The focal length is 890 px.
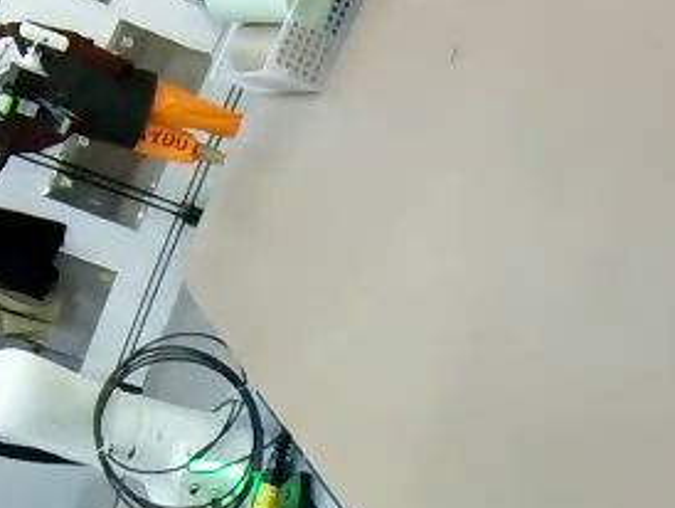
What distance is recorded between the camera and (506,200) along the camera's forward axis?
593 mm

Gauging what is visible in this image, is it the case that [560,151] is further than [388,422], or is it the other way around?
[388,422]

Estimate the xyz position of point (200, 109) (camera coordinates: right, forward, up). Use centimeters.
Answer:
(-61.3, 394.5, 65.0)

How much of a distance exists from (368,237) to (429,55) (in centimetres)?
17.9

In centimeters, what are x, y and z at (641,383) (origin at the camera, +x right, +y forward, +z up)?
(15.0, 42.1, -6.2)

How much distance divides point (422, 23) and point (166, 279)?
12.996 ft

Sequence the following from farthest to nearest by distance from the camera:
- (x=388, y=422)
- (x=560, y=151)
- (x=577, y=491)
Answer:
(x=388, y=422)
(x=560, y=151)
(x=577, y=491)

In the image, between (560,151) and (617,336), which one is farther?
(560,151)

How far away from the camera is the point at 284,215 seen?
97.9 cm

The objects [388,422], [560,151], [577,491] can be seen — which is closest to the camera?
[577,491]

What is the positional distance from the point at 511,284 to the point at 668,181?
0.131m

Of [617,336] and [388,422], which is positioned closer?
[617,336]

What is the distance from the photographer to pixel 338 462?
2.193ft

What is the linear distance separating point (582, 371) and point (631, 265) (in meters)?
0.063

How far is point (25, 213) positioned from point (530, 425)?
4.095m

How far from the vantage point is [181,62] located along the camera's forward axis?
445.7 cm

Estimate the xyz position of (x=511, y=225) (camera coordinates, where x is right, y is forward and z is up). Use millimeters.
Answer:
(113, 578, 20)

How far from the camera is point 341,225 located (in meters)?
0.824

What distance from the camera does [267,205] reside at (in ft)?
3.440

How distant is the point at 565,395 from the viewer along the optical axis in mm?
469

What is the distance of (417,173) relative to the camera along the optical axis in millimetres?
728

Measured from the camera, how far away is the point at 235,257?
108.2 cm

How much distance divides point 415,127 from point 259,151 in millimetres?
424
